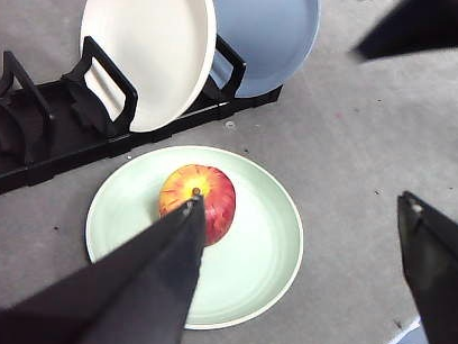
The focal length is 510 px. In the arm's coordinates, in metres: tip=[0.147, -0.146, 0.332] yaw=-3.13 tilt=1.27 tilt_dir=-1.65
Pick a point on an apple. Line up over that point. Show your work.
Apple: at (190, 180)
Spot straight below the gripper: below the picture
Gap right in the picture ≈ -0.029 m
Gap up in the picture ≈ 0.237 m
Picture right, in the arm's axes = (cos(yaw), sin(yaw)) = (cos(-3.13), sin(-3.13)) = (-1.000, -0.012)
Picture up, in the arm's axes = (-sin(yaw), cos(yaw)) = (0.012, -1.000)
Move = gap right * picture right + gap up * picture up = -0.029 * (-1.000, -0.012) + 0.237 * (0.012, -1.000) = (0.032, -0.237) m
Goal = tip + move = (0.147, -0.146) + (0.032, -0.237) = (0.179, -0.383) m
Length of the move = sqrt(0.032^2 + (-0.237)^2) = 0.239 m
Lined up before the move (within 0.02 m)? 0.239 >= 0.02, so no
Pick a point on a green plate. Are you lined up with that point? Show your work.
Green plate: at (247, 270)
Spot straight below the gripper: below the picture
Gap right in the picture ≈ 0.042 m
Gap up in the picture ≈ 0.197 m
Picture right, in the arm's axes = (cos(yaw), sin(yaw)) = (cos(-3.13), sin(-3.13)) = (-1.000, -0.012)
Picture up, in the arm's axes = (-sin(yaw), cos(yaw)) = (0.012, -1.000)
Move = gap right * picture right + gap up * picture up = 0.042 * (-1.000, -0.012) + 0.197 * (0.012, -1.000) = (-0.040, -0.198) m
Goal = tip + move = (0.147, -0.146) + (-0.040, -0.198) = (0.107, -0.344) m
Length of the move = sqrt((-0.040)^2 + (-0.198)^2) = 0.202 m
Lined up (within 0.02 m)? 0.202 >= 0.02, so no
